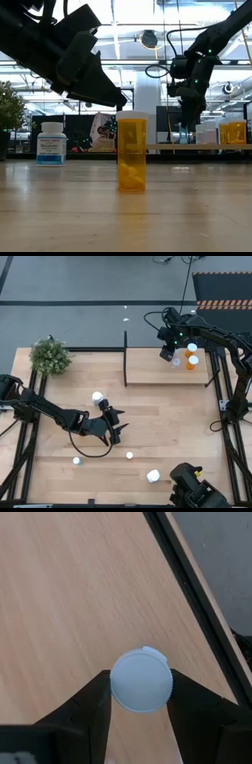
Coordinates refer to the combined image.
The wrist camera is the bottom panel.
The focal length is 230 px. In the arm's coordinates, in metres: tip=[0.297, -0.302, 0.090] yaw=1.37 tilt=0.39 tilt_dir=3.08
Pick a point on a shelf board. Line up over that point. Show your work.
Shelf board: pixel (30, 595)
Spot straight below the gripper: (137, 678)
Gap right in the image ~ -0.074 m
Gap up in the image ~ 0.051 m
Image right, in the arm's axes = (cos(yaw), sin(yaw)) = (cos(1.37), sin(1.37)) = (0.199, 0.980)
Image up, in the arm's axes = (-sin(yaw), cos(yaw)) = (-0.980, 0.199)
Move = gap right * image right + gap up * image up = -0.074 * (0.199, 0.980) + 0.051 * (-0.980, 0.199) = (-0.065, -0.062) m
Target = tip + move = (0.297, -0.302) + (-0.065, -0.062) = (0.232, -0.364) m
Length of the move = sqrt((-0.065)**2 + (-0.062)**2) = 0.090 m
Lined up before the move (within 0.02 m)? 0.090 >= 0.02, so no
